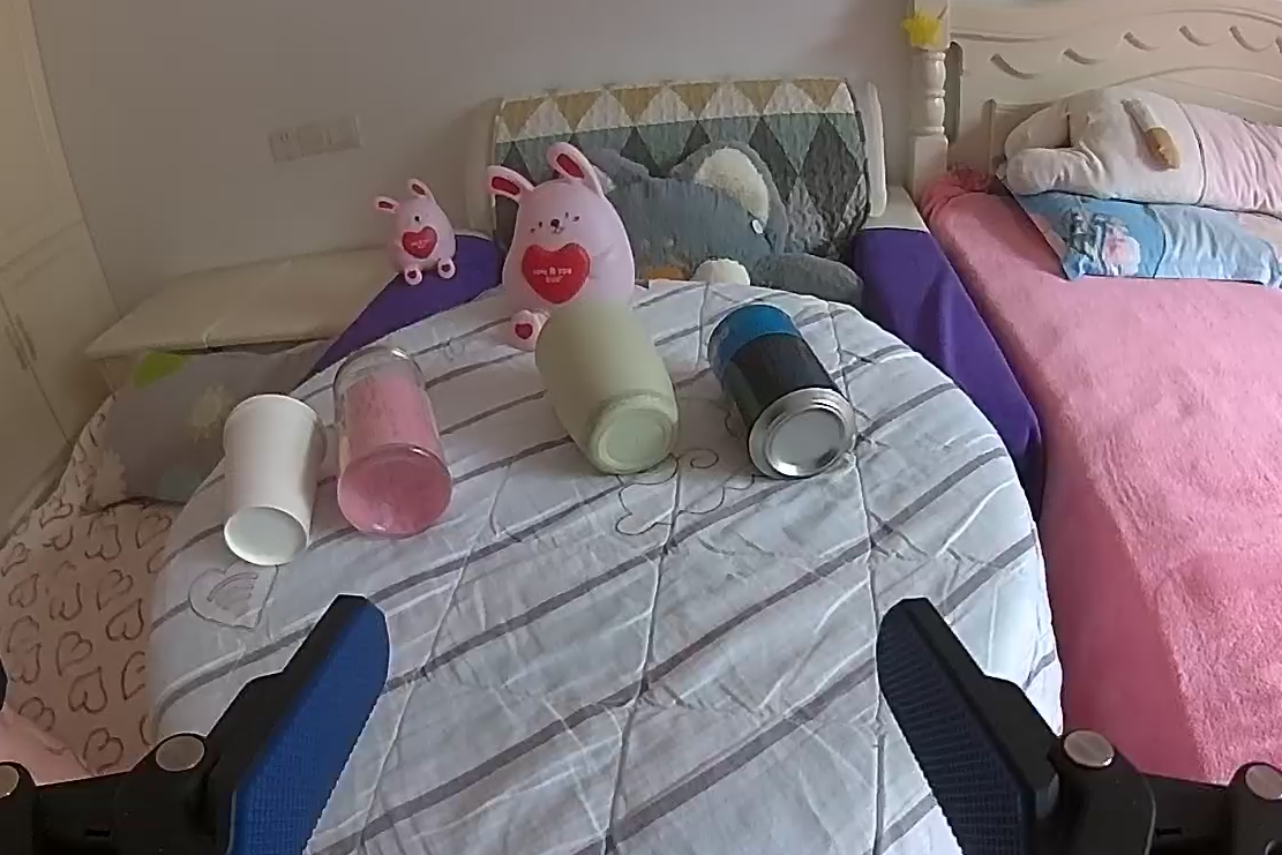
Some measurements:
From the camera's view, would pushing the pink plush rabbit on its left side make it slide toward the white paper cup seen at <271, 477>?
No.
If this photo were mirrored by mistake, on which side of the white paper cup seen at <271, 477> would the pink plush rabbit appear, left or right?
Left.
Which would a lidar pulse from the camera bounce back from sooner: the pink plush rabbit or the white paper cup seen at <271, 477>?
The white paper cup.
